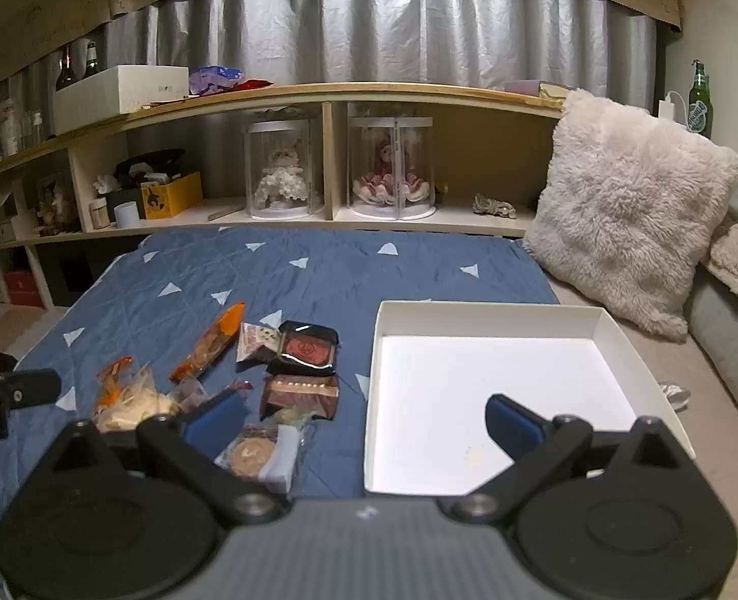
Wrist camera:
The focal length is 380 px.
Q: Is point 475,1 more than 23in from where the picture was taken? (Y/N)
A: Y
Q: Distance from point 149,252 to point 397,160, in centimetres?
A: 53.2cm
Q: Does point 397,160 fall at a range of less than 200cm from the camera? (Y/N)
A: Y
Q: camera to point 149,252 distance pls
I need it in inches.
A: 26.4in
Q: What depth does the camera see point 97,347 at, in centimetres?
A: 43.0cm
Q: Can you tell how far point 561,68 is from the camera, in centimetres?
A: 81.5cm
